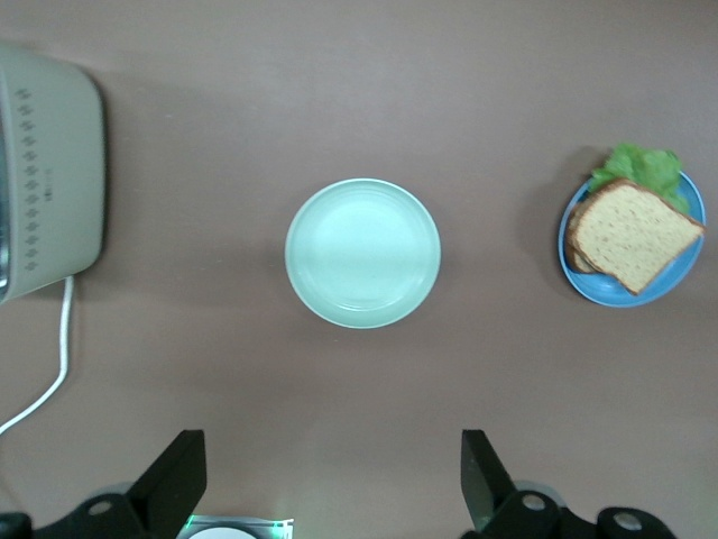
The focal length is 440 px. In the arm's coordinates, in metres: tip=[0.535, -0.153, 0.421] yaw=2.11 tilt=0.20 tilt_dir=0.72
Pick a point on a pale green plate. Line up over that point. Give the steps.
Pale green plate: pixel (362, 249)
Going straight down, the gripper lands at: (342, 229)
Gap right in the picture ≈ 0.027 m
Gap up in the picture ≈ -0.028 m
Picture right, in the arm's axes = (cos(yaw), sin(yaw)) = (cos(2.11), sin(2.11)) = (-0.513, 0.858)
Picture up, in the arm's axes = (-sin(yaw), cos(yaw)) = (-0.858, -0.513)
Move = gap right × picture right + gap up × picture up = 0.027 × (-0.513, 0.858) + (-0.028) × (-0.858, -0.513) = (0.010, 0.038) m
New position = tip + move = (0.535, -0.153) + (0.010, 0.038) = (0.545, -0.115) m
Distance to move = √(0.010² + 0.038²) = 0.039 m
Already lined up (within 0.02 m)? 0.039 ≥ 0.02, so no
